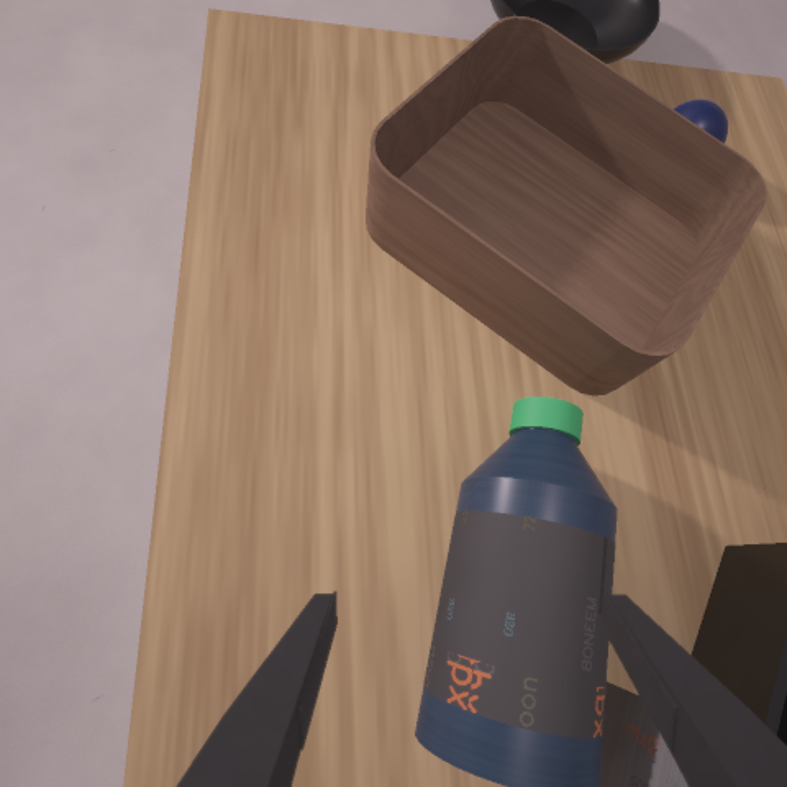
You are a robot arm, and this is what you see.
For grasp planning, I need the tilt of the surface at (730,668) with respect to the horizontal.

90 degrees

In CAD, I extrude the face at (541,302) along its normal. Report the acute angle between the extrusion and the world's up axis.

90 degrees

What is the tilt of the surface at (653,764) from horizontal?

90 degrees

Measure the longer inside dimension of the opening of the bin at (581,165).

165 millimetres

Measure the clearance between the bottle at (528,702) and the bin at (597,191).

29 millimetres

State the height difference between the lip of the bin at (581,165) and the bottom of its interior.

51 millimetres

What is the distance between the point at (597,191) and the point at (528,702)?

276 millimetres

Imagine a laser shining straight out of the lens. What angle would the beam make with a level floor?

70 degrees

